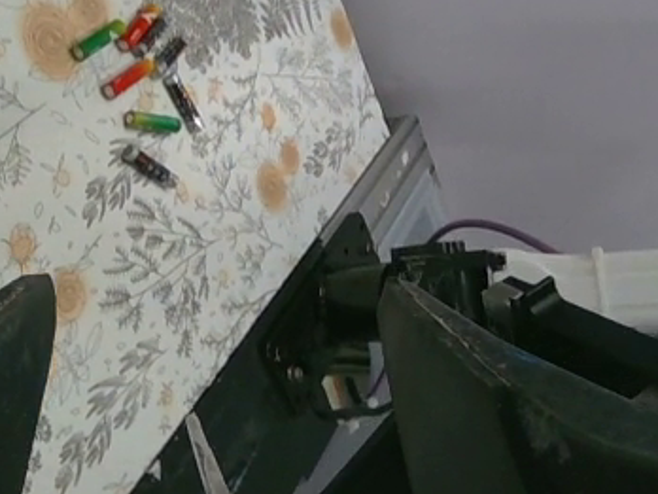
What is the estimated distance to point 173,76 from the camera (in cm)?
47.1

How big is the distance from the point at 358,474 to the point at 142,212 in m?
0.28

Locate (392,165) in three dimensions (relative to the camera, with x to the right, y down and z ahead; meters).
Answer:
(0.063, -0.083, 0.768)

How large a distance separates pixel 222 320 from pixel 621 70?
458 mm

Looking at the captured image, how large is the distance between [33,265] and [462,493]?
316mm

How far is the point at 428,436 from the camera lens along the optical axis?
0.386 feet

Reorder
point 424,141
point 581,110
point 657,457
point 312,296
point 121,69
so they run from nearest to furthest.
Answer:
point 657,457
point 121,69
point 312,296
point 581,110
point 424,141

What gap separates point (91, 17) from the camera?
421 mm

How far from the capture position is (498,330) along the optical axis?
0.20 meters

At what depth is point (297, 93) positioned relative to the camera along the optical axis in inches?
24.50

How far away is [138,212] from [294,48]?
0.825ft

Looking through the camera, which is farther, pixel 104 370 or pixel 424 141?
pixel 424 141

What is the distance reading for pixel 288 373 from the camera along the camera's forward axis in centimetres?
55.4

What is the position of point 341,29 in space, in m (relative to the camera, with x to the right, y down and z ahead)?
(0.011, -0.207, 0.705)

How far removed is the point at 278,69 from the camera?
1.964 feet

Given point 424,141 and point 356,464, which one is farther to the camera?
point 424,141

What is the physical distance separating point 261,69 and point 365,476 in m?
0.43

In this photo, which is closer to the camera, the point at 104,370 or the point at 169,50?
the point at 104,370

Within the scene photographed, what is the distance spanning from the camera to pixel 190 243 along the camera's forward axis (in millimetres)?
480

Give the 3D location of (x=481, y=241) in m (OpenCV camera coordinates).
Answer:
(0.169, -0.008, 0.872)

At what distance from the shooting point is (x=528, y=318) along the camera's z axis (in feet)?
0.65

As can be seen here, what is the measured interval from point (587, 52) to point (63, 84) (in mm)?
512

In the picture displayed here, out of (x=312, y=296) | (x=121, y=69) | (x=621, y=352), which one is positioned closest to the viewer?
(x=621, y=352)
